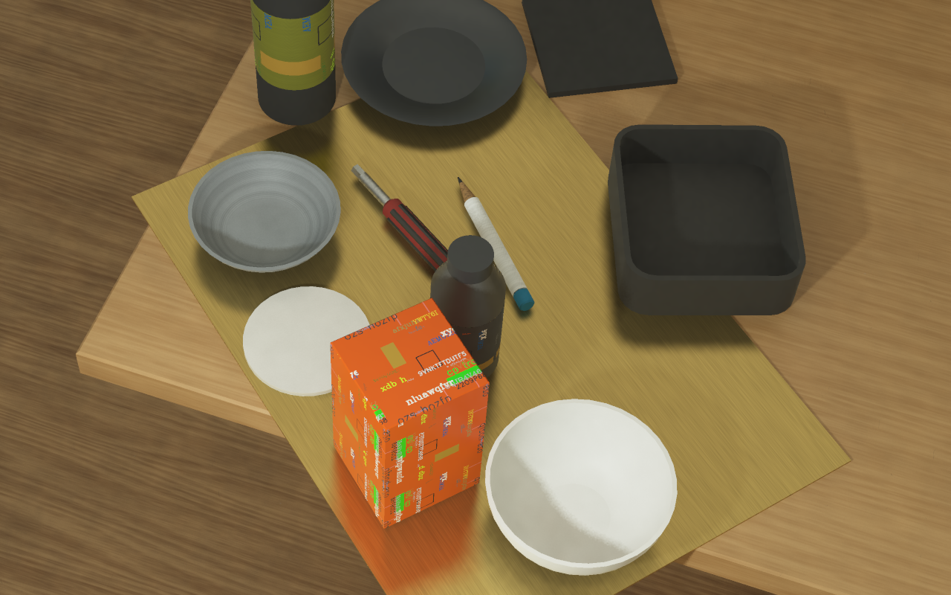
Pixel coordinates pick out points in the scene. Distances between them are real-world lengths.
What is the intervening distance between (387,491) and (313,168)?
28.5 centimetres

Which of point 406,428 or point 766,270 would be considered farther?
point 766,270

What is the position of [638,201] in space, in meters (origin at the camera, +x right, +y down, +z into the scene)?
(0.121, -0.071, 1.333)

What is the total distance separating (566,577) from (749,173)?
36.9 centimetres

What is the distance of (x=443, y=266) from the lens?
3.850 feet

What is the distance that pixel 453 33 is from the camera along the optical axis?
1.42 m

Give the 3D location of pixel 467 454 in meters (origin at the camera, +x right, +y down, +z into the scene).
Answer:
(-0.005, 0.101, 1.150)

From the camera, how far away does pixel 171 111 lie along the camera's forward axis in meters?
2.17

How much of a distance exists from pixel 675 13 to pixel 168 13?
99.2cm

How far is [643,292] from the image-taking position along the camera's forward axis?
1257 mm

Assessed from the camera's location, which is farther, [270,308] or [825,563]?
[270,308]

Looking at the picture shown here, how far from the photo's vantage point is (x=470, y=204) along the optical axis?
1.31m

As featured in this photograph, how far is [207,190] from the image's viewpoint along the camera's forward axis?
4.254 ft

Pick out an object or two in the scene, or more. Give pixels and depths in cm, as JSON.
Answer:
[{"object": "box", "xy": [408, 411], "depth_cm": 107.4}, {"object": "tray", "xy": [704, 220], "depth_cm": 132.5}]

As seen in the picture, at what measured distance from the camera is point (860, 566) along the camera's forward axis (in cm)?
117.1

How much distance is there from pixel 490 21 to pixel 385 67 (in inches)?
3.69

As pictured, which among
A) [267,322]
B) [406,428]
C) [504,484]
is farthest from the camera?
[267,322]

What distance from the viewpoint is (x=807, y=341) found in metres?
1.27
